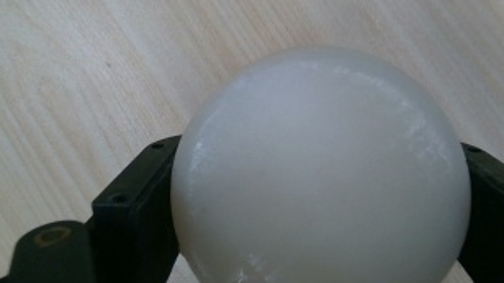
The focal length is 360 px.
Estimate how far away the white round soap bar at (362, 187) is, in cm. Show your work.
Actual span ≈ 6.4 cm
Edges: (172, 187), (468, 187)
Span in the image = 468 - 172 = 296 px
Depth = focal length * actual span / span in the image = 360 * 6.4 / 296 = 7.8 cm
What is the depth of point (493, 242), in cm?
7.3
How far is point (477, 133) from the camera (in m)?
0.125
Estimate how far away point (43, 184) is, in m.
0.129
